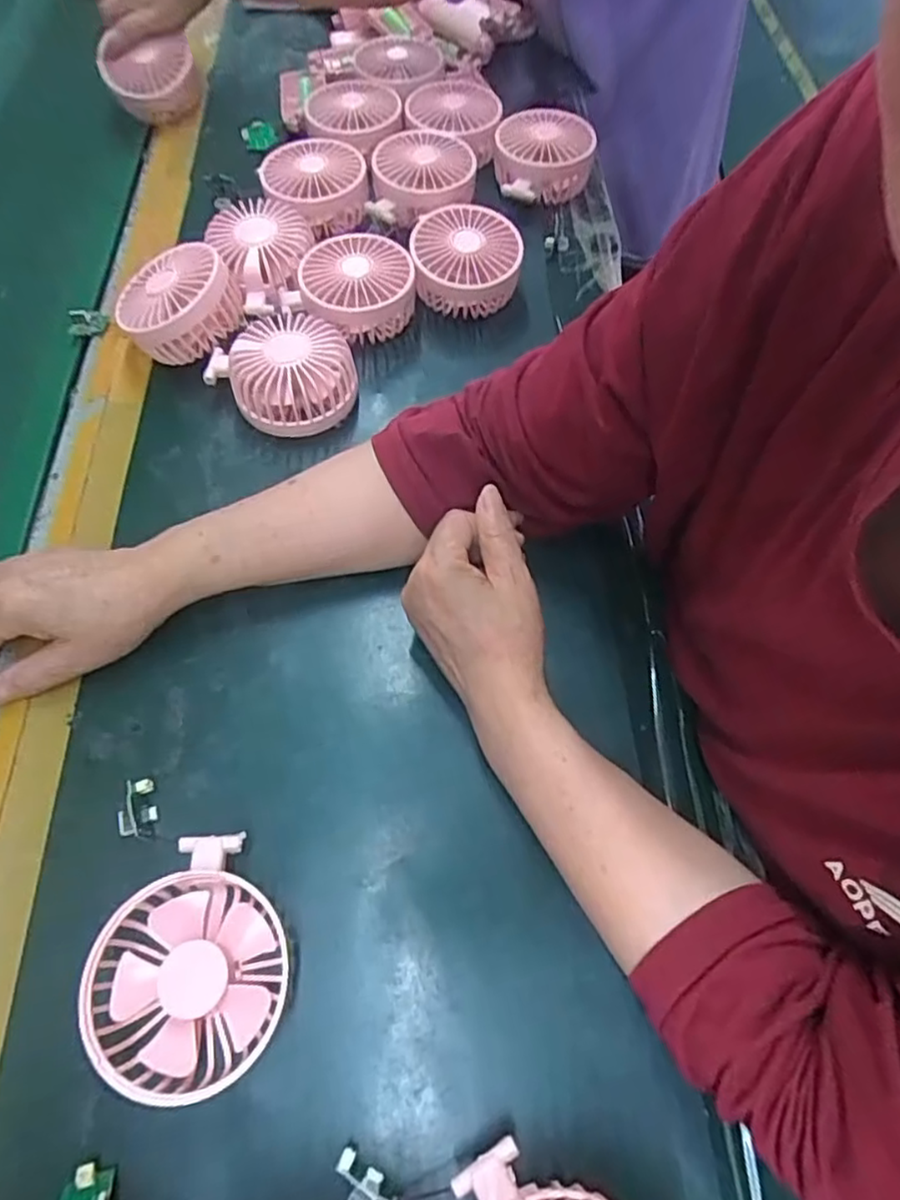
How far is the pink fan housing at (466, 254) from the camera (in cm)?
53.8
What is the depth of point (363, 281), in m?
0.492
